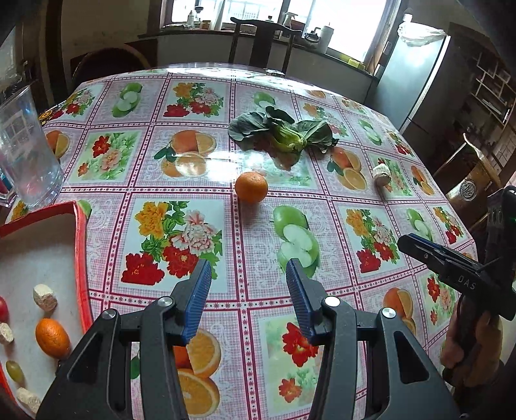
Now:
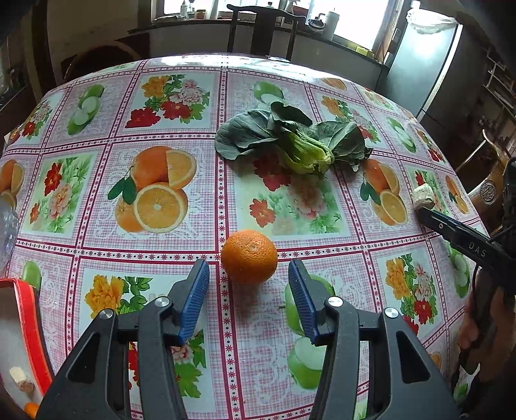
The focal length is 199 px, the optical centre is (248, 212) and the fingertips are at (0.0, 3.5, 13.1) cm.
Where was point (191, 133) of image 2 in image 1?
[212, 124]
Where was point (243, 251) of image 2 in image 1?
[248, 179]
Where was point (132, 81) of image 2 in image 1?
[165, 84]
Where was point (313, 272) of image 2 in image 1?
[291, 205]
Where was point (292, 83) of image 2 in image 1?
[282, 93]
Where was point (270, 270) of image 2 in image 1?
[263, 192]
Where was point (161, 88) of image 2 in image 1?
[188, 91]
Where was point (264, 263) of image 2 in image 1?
[260, 187]
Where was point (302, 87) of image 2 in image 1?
[290, 96]
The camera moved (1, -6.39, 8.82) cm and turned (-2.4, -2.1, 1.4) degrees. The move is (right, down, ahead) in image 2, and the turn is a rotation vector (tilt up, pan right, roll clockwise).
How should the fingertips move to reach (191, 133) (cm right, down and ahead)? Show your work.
Same point in image 1: (212, 124)
Lens distortion: small
Without the rotation = (212, 124) rotated by (2.4, 2.1, -1.4) degrees = (217, 115)
Shift in x = 217 − 191 = 26 px
Pixels from centre = 217 − 248 = -31 px
Depth = (focal length × move right − pixels from centre × move ahead) / shift = (199 × 1 − (-31) × 8.82) / 26 = (199 − (-273.42)) / 26 = 472.42 / 26 = 18.2 cm
Right of the camera ≈ -5.6 cm
Down from the camera ≈ -7.8 cm
From the fingertips = (right, down, depth) − fingertips = (-5.6, -7.8, 18.2) − (0.0, 3.5, 13.1) = (-5.6, -11.3, 5.1) cm
Between the fingers? no
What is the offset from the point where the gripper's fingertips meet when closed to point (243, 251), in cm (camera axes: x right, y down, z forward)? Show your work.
Same point in image 1: (248, 179)
Lens distortion: small
Without the rotation = (248, 179) rotated by (2.4, 2.1, -1.4) degrees = (254, 170)
Shift in y = 170 − 251 = -81 px
Pixels from centre = 170 − 212 = -42 px
Depth = (focal length × move down − pixels from centre × move ahead) / shift = (199 × (-6.39) − (-42) × 8.82) / (-81) = (-1271.61 − (-370.44)) / (-81) = -901.17 / (-81) = 11.1 cm
Right of the camera = (x − centre x) × depth / focal length = (243 − 248) × 11.1 / 199 = -0.3 cm
Down from the camera = (y − centre y) × depth / focal length = (251 − 212) × 11.1 / 199 = 2.2 cm
From the fingertips = (right, down, depth) − fingertips = (-0.3, 2.2, 11.1) − (0.0, 3.5, 13.1) = (-0.3, -1.3, -2.0) cm
Between the fingers? maybe
